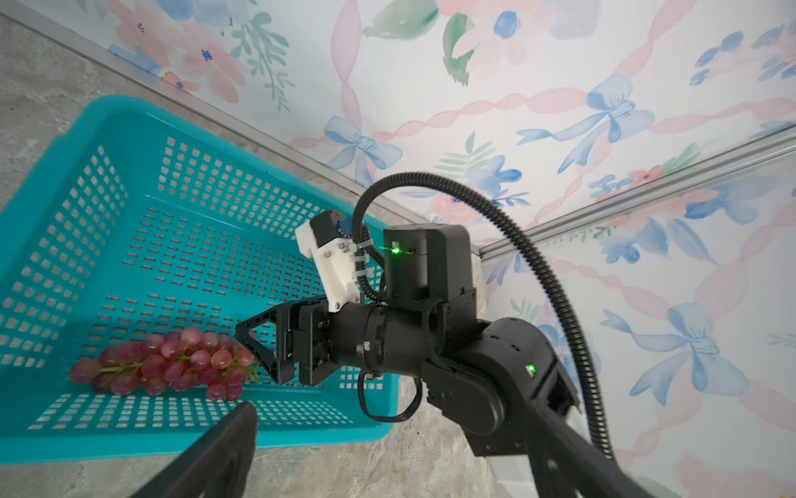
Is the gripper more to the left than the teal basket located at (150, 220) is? no
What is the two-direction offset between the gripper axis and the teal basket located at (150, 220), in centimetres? left: 27.2 cm and down: 2.2 cm
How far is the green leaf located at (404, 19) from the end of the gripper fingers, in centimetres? around 38.9 cm
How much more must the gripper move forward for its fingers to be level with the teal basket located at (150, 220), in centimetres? around 23.4 cm
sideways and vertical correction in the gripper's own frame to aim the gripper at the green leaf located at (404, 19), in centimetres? right: 1.5 cm and up: 17.1 cm
